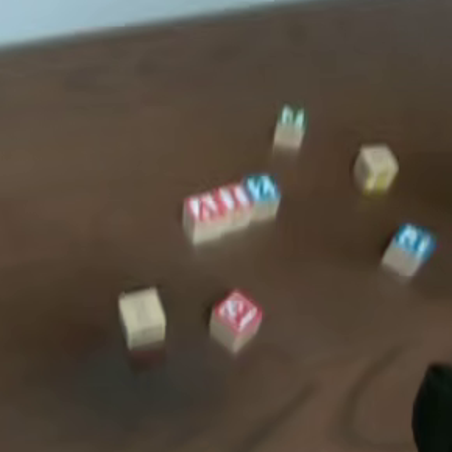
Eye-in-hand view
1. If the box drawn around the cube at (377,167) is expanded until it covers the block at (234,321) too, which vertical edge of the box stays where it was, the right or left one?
right
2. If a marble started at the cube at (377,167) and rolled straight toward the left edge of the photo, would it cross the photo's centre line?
yes
